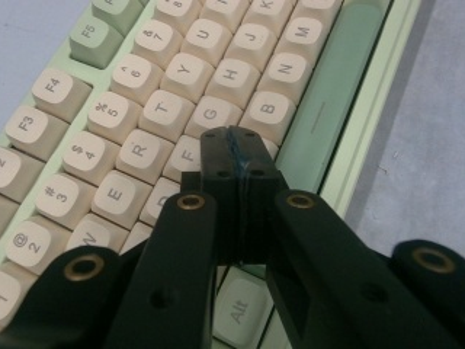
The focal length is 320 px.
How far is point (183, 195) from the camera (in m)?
0.08
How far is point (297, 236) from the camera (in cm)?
6.6
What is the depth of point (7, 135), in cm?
12.2
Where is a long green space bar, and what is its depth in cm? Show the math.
Position in the image: (327, 102)
Endpoints: (310, 82), (352, 98)
Span in the image = √((352 - 310)² + (98 - 82)²) = 45 px
True span ≈ 1.7 cm
Depth = focal length · true span / span in the image = 320 · 1.7 / 45 = 12.1 cm
